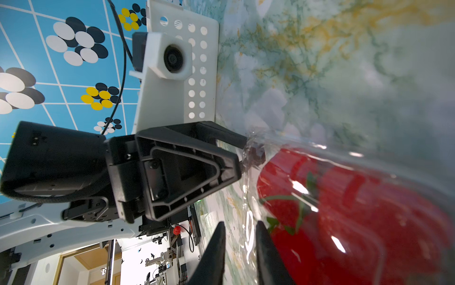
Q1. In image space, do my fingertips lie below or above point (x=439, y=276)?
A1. In the photo, the fingertips are above point (x=439, y=276).

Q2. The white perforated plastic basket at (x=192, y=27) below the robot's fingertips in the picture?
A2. No.

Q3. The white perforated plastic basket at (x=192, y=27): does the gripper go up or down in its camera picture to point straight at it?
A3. Pointing the TCP at the white perforated plastic basket at (x=192, y=27) means moving it in the image up.

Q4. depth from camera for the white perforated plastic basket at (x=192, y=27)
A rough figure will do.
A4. Looking through the camera, the white perforated plastic basket at (x=192, y=27) is about 0.19 meters away.

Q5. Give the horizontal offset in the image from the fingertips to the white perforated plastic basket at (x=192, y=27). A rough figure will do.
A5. Compared with the fingertips, the white perforated plastic basket at (x=192, y=27) sits off to the side by 0.06 meters left.

